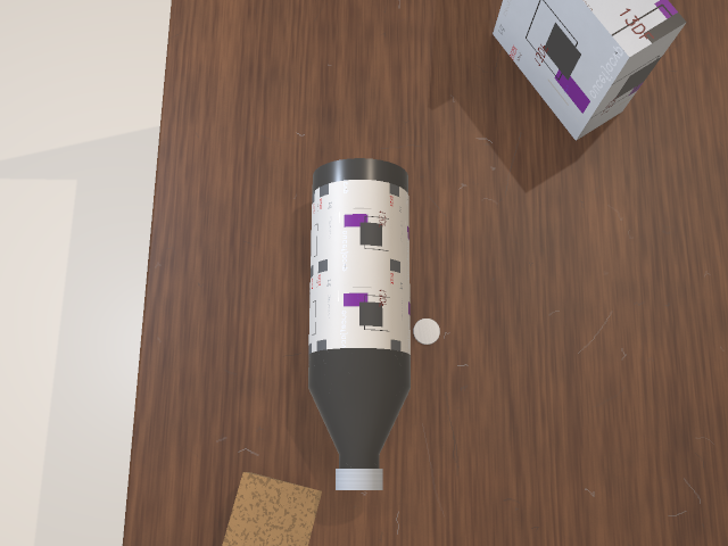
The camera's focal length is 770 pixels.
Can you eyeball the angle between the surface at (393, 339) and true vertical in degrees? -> approx. 51°
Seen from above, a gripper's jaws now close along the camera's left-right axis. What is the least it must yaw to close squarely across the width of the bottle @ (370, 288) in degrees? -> approx. 1°
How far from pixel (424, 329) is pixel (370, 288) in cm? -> approx. 7.7 cm
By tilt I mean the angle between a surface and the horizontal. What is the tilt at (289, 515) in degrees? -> approx. 36°
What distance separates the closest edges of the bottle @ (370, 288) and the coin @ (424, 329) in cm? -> approx. 1.6 cm
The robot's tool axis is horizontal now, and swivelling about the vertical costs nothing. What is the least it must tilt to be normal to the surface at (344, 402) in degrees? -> approx. 57°
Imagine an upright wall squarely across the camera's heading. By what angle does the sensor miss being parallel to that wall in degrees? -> approx. 75°
